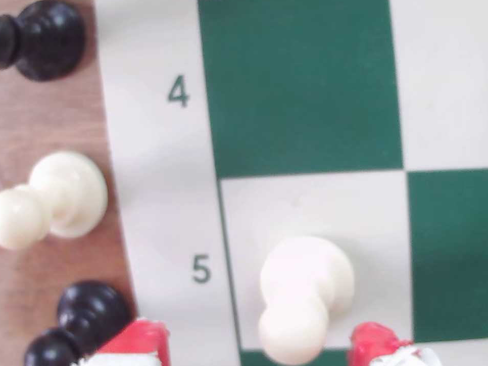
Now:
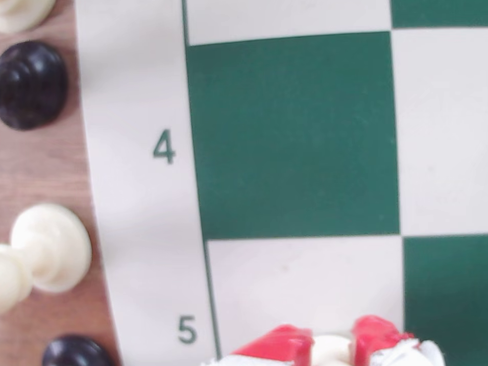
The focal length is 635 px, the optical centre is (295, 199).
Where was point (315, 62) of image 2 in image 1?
[320, 10]
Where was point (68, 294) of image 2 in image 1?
[84, 239]
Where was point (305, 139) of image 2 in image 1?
[312, 81]
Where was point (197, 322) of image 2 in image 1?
[211, 261]
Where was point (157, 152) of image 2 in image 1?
[172, 97]
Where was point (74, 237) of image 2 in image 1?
[92, 181]
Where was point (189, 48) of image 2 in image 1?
[201, 0]
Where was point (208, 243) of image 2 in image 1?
[221, 182]
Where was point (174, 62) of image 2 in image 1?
[187, 13]
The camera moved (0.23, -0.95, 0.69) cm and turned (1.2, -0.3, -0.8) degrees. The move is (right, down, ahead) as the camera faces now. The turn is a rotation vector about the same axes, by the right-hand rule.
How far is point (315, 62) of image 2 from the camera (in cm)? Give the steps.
In image 1: (320, 10)
Lens distortion: too large to triangulate
Depth ≈ 11.0 cm
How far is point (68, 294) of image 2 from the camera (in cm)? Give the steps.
In image 1: (84, 239)
Lens distortion: too large to triangulate
Depth ≈ 12.9 cm
